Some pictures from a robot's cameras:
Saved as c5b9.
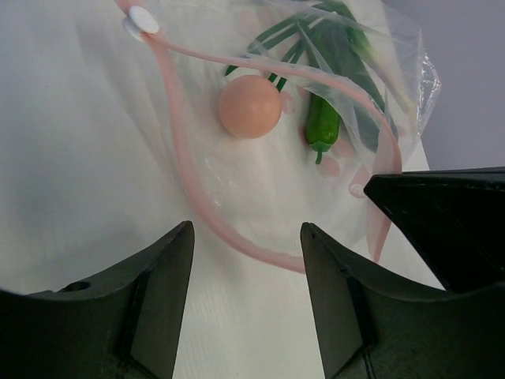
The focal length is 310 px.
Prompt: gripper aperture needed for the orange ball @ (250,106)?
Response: It's about 5.0 centimetres across.

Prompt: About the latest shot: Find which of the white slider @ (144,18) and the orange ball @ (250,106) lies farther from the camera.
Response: The orange ball is the more distant one.

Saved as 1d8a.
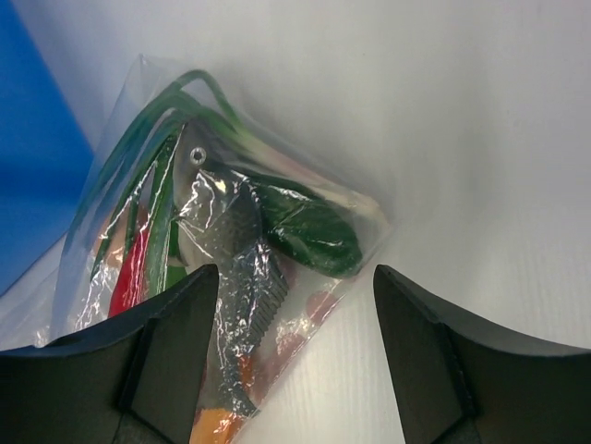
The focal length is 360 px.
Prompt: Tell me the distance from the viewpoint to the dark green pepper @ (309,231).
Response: I'd say 23.1 centimetres.

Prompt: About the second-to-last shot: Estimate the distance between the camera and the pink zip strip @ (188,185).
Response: It's 21.6 centimetres away.

